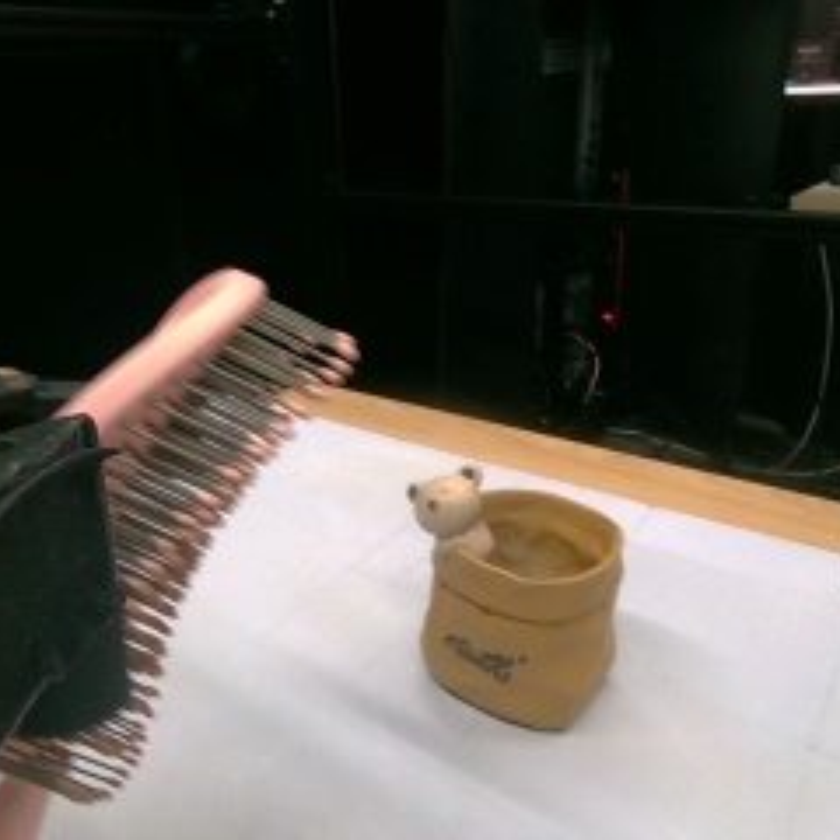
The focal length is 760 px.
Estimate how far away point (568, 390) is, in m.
2.046
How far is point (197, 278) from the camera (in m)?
1.455
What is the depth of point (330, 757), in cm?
30.9
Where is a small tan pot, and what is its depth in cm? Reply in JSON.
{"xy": [519, 617], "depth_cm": 29.4}
